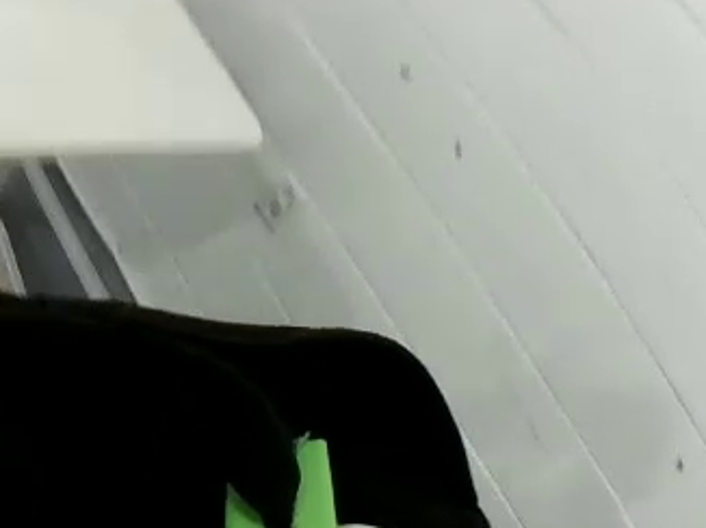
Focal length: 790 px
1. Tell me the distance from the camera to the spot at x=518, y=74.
1.33 meters, roughly.
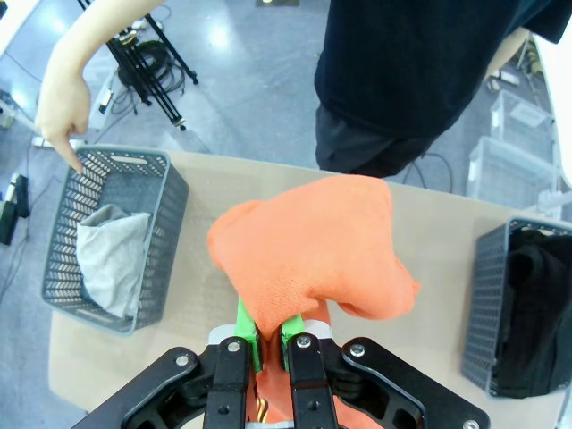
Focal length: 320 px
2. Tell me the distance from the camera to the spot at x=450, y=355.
0.52 meters, roughly.
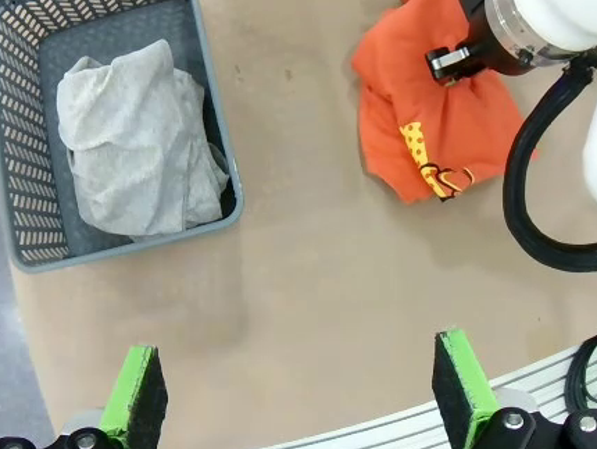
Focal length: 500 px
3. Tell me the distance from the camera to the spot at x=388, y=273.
0.55 meters, roughly.
